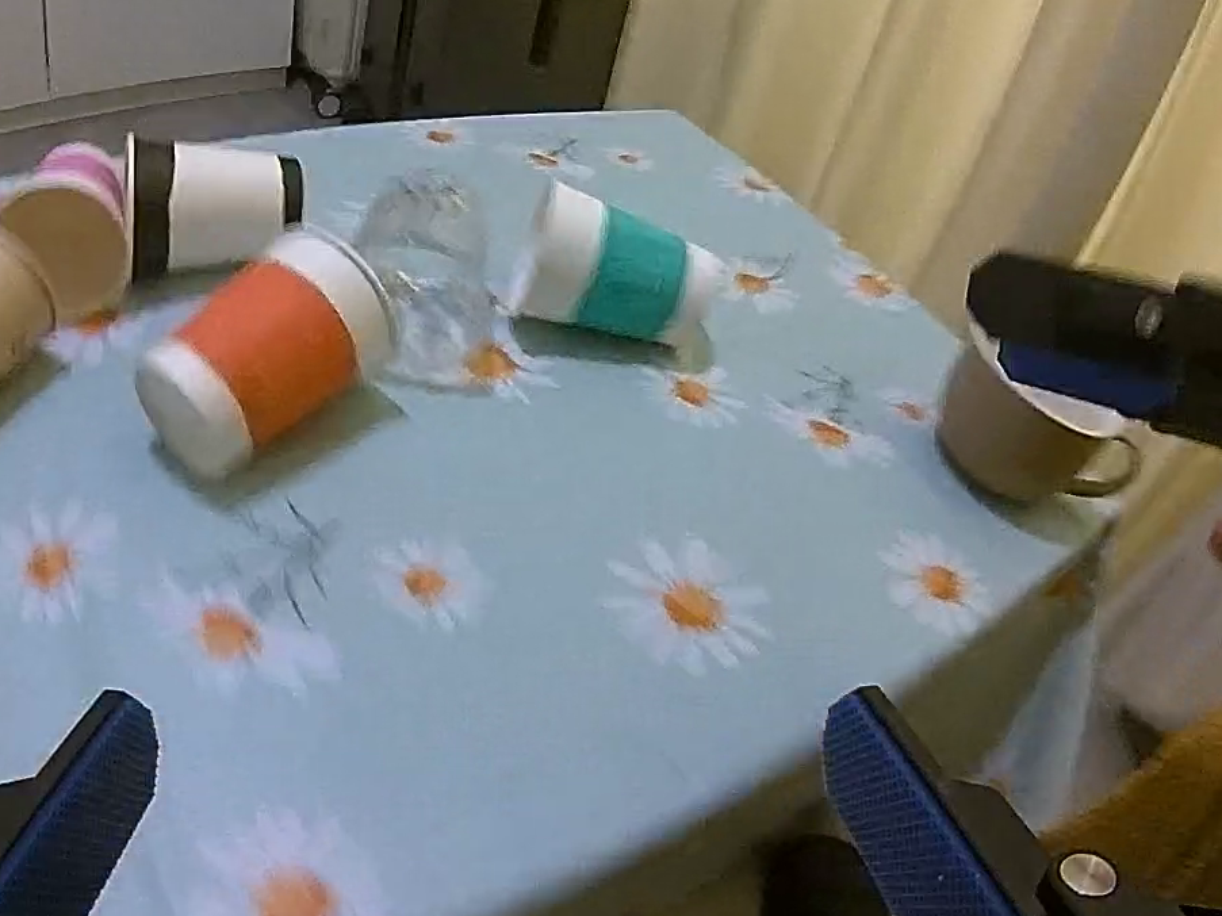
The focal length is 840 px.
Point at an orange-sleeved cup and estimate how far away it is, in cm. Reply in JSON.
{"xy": [260, 357], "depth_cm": 29.6}
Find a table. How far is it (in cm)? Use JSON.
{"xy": [494, 647], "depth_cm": 28.2}
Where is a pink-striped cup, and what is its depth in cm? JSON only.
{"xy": [76, 191], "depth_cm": 32.9}
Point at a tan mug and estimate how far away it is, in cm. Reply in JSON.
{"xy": [1016, 437], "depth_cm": 36.8}
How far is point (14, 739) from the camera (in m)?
0.223
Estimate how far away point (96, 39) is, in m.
1.311
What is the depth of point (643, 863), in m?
0.244
